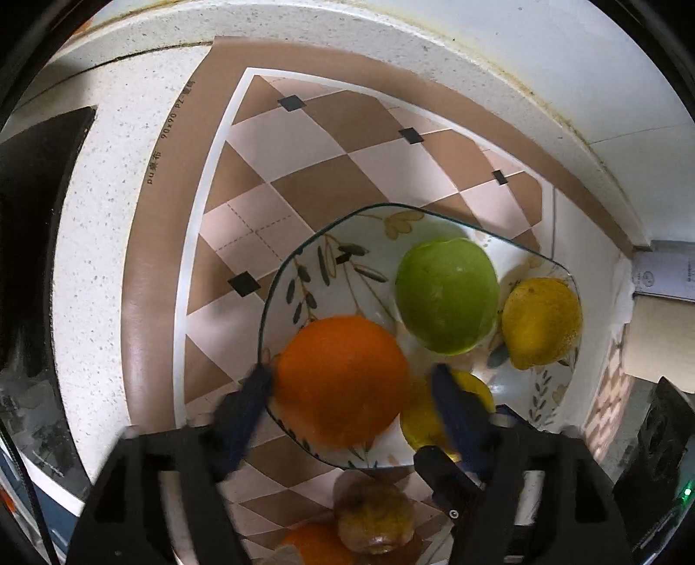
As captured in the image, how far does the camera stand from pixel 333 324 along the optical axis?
0.381 feet

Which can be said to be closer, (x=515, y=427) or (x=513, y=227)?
(x=515, y=427)

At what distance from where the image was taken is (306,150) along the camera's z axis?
14.2cm

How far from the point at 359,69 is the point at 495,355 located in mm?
236

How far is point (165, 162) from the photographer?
12.1 centimetres

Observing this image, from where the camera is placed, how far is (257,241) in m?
0.142

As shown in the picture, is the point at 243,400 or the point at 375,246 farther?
the point at 375,246

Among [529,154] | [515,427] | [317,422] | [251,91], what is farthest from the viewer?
[529,154]

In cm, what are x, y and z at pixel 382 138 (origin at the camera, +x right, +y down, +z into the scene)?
(2.2, -10.2, 15.1)

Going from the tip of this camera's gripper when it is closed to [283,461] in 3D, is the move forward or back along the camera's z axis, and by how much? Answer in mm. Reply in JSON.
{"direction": "forward", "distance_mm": 28}

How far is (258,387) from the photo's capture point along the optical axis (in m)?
0.084

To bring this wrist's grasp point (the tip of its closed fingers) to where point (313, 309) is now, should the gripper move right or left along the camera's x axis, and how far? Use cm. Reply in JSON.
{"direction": "left", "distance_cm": 1.9}

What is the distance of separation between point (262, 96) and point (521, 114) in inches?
8.08

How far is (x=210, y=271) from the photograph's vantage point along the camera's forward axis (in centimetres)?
13.7

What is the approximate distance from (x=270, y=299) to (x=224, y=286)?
1.64 inches

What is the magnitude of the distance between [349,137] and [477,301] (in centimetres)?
12.2

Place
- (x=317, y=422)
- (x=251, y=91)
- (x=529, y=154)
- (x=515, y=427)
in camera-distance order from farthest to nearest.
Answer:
(x=529, y=154)
(x=251, y=91)
(x=317, y=422)
(x=515, y=427)

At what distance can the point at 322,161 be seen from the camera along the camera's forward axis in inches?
5.70

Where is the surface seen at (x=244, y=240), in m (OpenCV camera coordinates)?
(-0.059, -0.031, 0.140)

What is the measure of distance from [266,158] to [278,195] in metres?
0.025

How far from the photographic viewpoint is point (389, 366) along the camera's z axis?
4.39 inches

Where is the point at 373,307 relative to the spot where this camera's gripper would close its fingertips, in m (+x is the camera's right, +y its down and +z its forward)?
(0.014, -0.028, 0.022)

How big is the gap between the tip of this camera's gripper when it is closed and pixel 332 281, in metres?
0.044

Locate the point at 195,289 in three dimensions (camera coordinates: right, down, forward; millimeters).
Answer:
(-89, -3, 136)

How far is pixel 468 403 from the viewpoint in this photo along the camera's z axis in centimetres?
7.5

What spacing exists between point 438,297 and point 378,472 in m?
0.156
